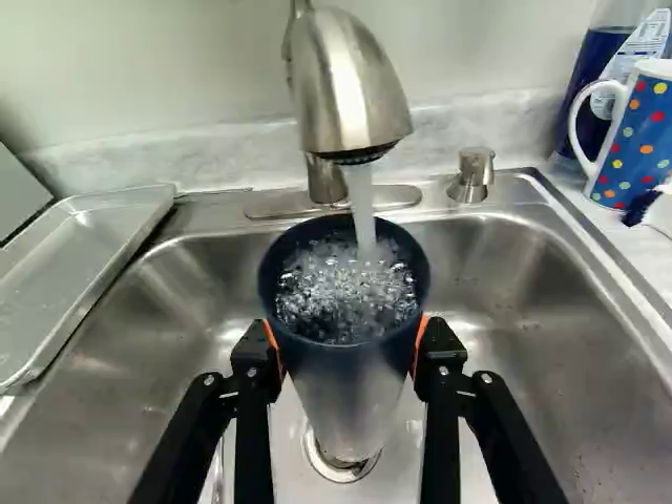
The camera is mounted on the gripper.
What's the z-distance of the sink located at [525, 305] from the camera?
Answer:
0.338m
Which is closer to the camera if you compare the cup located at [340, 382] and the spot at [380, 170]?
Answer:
The cup located at [340, 382]
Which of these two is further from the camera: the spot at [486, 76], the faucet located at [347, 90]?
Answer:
The spot at [486, 76]
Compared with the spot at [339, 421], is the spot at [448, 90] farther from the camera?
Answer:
Yes
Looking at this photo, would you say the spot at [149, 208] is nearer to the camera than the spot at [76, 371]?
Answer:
No
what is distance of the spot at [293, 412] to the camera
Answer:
0.374m
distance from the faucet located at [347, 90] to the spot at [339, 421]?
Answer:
0.153m
